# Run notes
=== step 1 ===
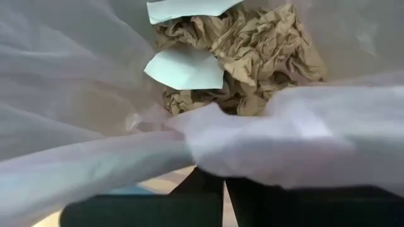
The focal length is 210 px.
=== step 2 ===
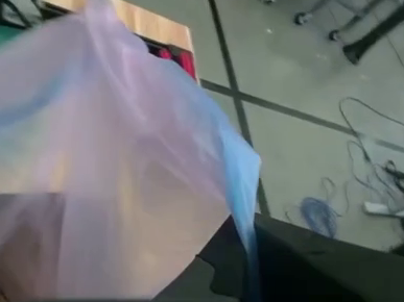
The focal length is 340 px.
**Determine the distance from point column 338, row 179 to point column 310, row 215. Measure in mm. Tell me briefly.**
Around 546 millimetres, point to point.

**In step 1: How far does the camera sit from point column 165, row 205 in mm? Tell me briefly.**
37 millimetres.

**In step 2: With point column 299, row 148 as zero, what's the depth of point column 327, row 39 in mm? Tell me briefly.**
Point column 327, row 39 is 1335 millimetres farther back.

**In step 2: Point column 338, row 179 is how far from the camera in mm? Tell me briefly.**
Its depth is about 2466 millimetres.

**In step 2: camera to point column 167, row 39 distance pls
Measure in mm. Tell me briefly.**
About 760 millimetres from the camera.

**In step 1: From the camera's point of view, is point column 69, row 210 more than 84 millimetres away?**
no

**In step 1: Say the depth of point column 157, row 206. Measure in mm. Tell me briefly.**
37 millimetres from the camera.

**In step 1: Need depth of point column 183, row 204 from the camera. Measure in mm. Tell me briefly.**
Estimated at 35 millimetres.

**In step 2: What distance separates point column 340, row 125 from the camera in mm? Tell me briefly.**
Its depth is about 2898 millimetres.

